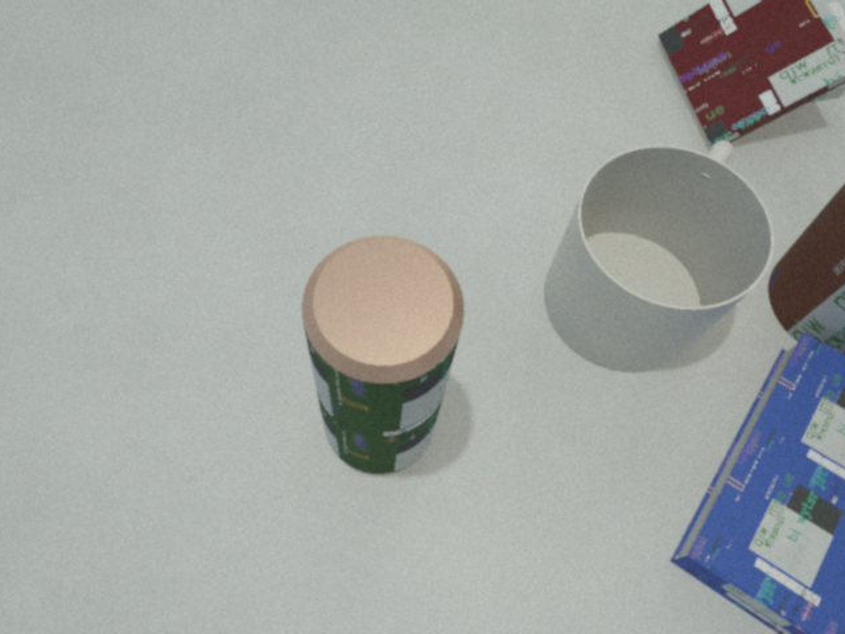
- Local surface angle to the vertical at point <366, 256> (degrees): 90°
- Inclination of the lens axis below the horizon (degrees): 65°
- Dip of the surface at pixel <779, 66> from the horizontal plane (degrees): 39°
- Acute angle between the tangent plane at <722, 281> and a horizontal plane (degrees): 89°
